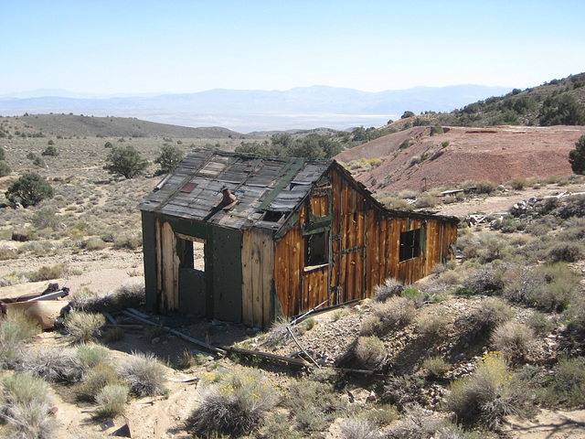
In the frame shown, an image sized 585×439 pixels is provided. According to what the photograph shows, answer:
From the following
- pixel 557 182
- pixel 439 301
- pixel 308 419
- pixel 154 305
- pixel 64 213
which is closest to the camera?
pixel 308 419

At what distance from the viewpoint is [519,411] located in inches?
210

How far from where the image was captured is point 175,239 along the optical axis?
407 inches

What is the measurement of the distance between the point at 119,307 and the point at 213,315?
282 cm

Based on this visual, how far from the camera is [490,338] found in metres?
6.88

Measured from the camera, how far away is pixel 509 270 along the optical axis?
30.7 ft

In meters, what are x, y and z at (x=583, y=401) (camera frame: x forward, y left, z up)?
(5.27, -3.27, -2.05)

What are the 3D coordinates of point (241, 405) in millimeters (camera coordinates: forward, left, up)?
(6188, 670, -2457)

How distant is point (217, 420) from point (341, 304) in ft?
16.1

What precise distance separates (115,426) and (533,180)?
2199 cm

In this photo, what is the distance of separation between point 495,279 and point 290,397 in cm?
469

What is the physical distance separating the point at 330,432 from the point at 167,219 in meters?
6.14

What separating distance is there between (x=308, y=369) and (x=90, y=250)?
44.7ft

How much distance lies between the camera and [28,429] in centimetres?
556

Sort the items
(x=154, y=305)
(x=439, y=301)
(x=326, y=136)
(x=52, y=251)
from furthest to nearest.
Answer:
(x=326, y=136)
(x=52, y=251)
(x=154, y=305)
(x=439, y=301)

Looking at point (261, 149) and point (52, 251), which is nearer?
point (52, 251)

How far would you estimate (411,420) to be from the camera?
5656 mm

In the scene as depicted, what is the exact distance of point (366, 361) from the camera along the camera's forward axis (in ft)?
24.1

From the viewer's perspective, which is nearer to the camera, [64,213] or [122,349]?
[122,349]

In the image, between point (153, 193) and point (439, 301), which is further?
point (153, 193)

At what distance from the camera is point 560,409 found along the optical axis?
5.32 m

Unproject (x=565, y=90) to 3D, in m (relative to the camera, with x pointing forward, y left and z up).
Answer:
(52.53, -30.59, 14.50)

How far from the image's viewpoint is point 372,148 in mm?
46344
